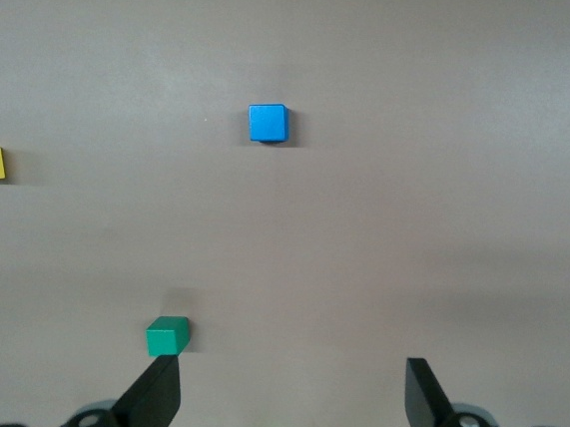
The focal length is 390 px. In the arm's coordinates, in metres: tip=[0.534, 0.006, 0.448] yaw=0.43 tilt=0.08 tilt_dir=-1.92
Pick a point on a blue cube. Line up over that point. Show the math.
Blue cube: pixel (268, 123)
Going straight down, the gripper lands at: (328, 214)
Gap right in the image ≈ -0.081 m
Gap up in the image ≈ 0.137 m
Image right, in the arm's axes = (cos(yaw), sin(yaw)) = (cos(0.43), sin(0.43)) = (0.909, 0.417)
Image up, in the arm's axes = (-sin(yaw), cos(yaw)) = (-0.417, 0.909)
Move = gap right * image right + gap up * image up = -0.081 * (0.909, 0.417) + 0.137 * (-0.417, 0.909) = (-0.131, 0.091) m
Target = tip + move = (0.534, 0.006) + (-0.131, 0.091) = (0.403, 0.097) m
Length of the move = sqrt((-0.131)^2 + 0.091^2) = 0.160 m
Already lined up (within 0.02 m)? 0.160 >= 0.02, so no
